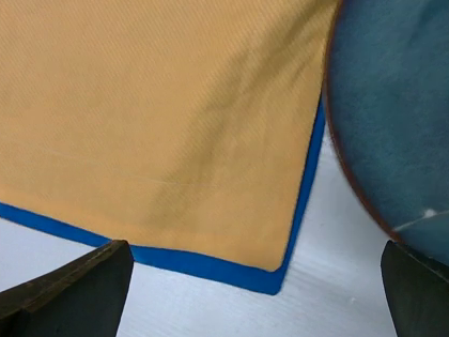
Input: Turning the image 90 degrees counterclockwise, in which half would the cloth at x=115, y=88 land, bottom or top?
Output: bottom
Input: Laying a cloth over one half of the frame, left or right, which half leaves the part of the cloth at x=115, y=88 covered?
Output: left
